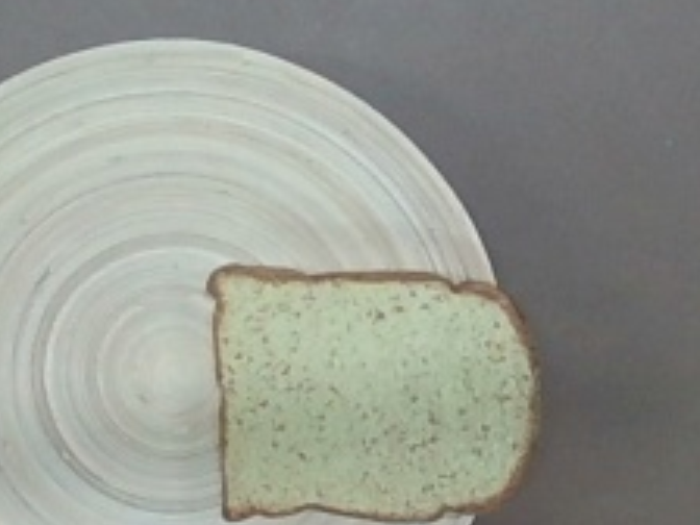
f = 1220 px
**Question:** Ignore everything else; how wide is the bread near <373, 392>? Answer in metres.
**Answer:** 0.142m

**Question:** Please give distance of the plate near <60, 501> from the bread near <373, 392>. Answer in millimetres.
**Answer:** 159mm

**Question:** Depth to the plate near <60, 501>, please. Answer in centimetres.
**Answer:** 56.9cm

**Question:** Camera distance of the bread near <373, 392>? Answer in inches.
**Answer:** 20.8in

